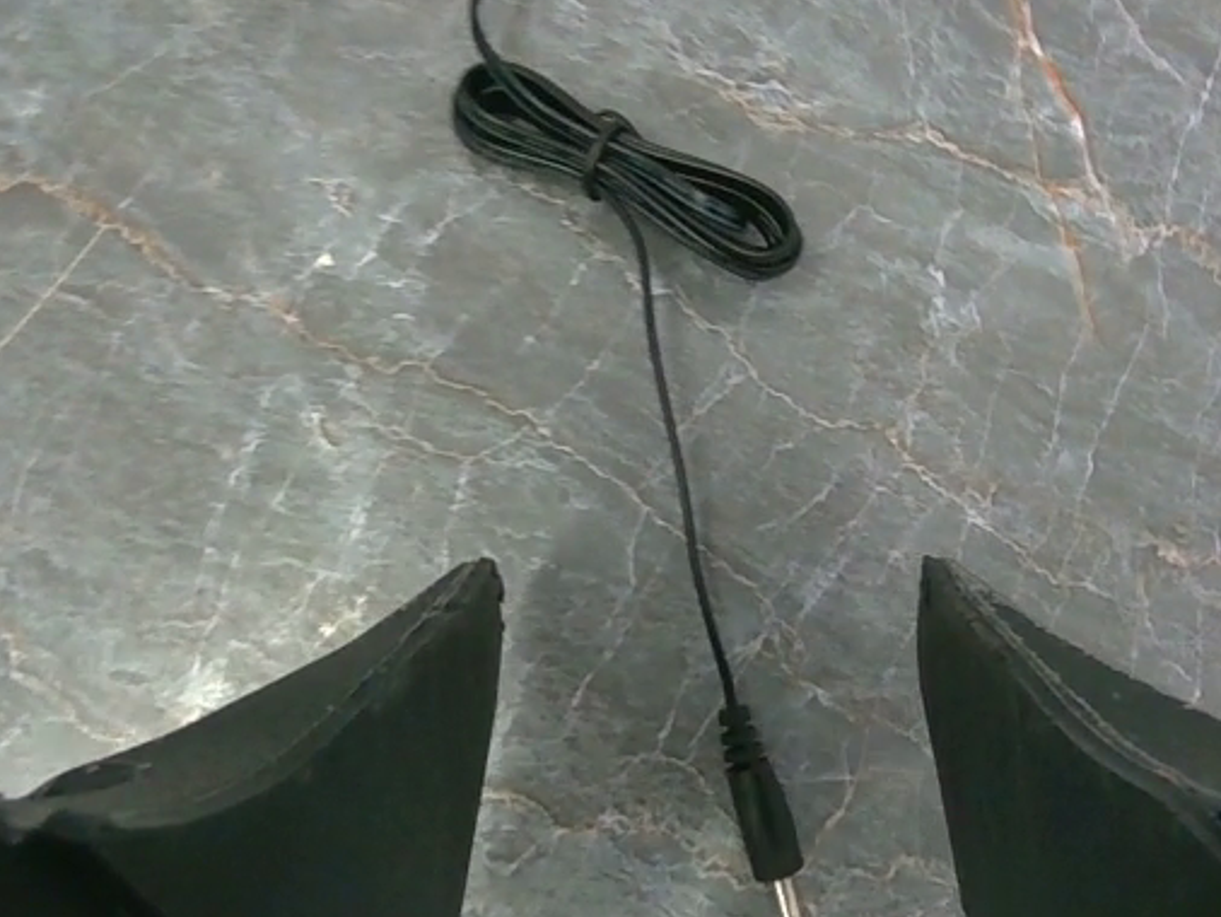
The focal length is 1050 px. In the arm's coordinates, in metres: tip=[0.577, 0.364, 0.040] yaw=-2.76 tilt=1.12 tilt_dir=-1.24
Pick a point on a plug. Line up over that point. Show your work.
Plug: at (749, 771)
Going straight down, the gripper lands at: (698, 598)
Gap right in the picture: about 0.007 m
Gap up in the picture: about -0.028 m
Picture right, in the arm's axes = (cos(yaw), sin(yaw)) = (cos(-2.76), sin(-2.76)) = (-0.928, -0.372)
Picture up, in the arm's axes = (-sin(yaw), cos(yaw)) = (0.372, -0.928)
Move = gap right * picture right + gap up * picture up = 0.007 * (-0.928, -0.372) + (-0.028) * (0.372, -0.928) = (-0.017, 0.023) m
New position = tip + move = (0.577, 0.364) + (-0.017, 0.023) = (0.560, 0.387) m
Length of the move = sqrt((-0.017)^2 + 0.023^2) = 0.029 m
Lined up before the move (within 0.02 m)? 0.029 >= 0.02, so no
